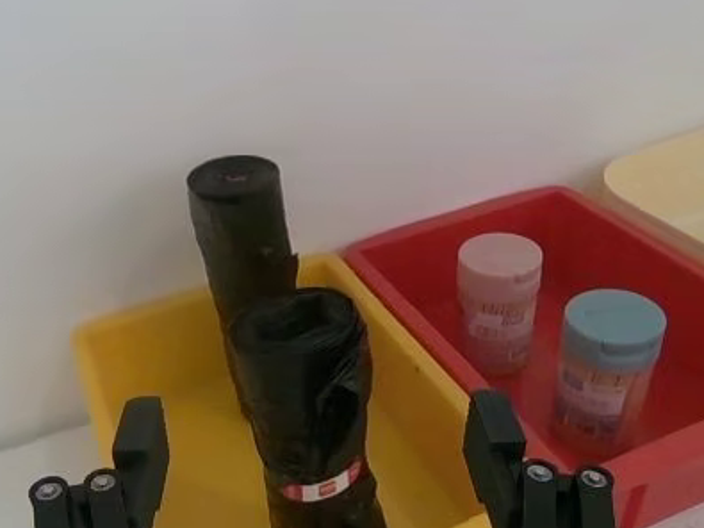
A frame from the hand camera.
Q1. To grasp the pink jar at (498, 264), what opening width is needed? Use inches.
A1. From the image, the width of the pink jar at (498, 264) is estimated at 1.8 inches.

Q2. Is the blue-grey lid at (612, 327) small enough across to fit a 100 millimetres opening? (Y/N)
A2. Y

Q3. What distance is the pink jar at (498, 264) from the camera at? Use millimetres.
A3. The pink jar at (498, 264) sits 425 millimetres from the camera.

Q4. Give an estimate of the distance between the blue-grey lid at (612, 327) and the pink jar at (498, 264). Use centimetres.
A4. The estimated distance from the pink jar at (498, 264) to the blue-grey lid at (612, 327) is 8.5 centimetres.

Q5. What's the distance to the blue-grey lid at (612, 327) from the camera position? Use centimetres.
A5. The blue-grey lid at (612, 327) lies at roughly 36.2 centimetres from the camera.

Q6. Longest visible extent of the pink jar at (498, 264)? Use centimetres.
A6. A ruler laid along the pink jar at (498, 264) would read about 9.0 centimetres.

